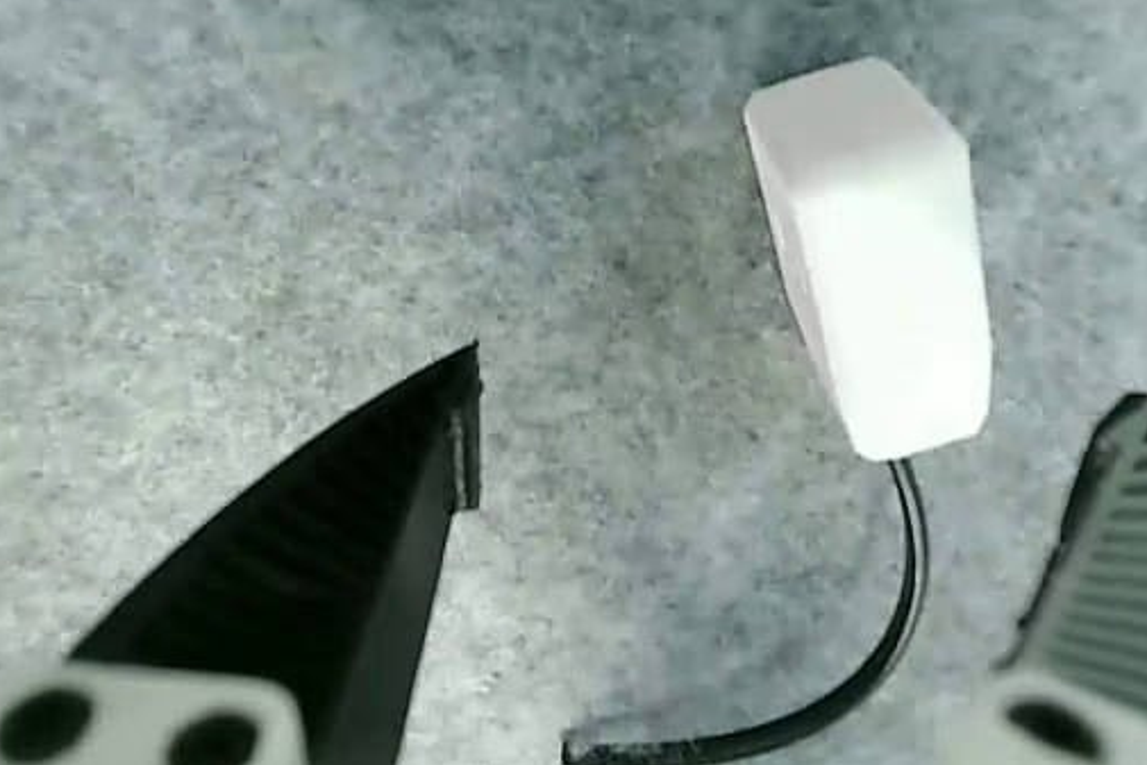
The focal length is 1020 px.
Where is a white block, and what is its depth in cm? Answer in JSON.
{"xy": [873, 259], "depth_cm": 11.6}
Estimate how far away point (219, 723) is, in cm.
7.3
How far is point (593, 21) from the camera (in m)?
0.134
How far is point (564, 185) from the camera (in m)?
0.145
